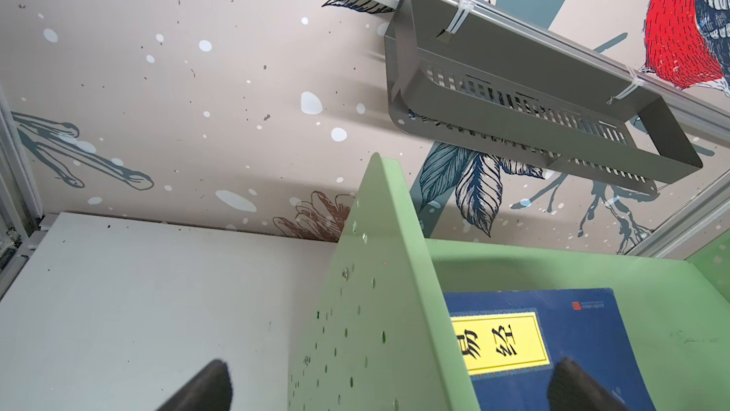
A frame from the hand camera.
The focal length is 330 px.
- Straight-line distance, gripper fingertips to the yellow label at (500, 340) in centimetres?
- My estimate: 14.1 centimetres.
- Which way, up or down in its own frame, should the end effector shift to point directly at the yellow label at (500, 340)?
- The gripper should go down.
